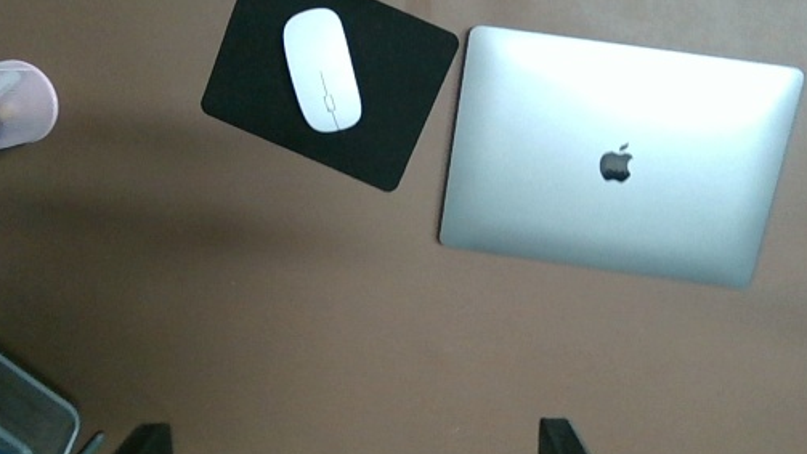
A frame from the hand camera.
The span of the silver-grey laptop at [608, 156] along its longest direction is 11.9 in.
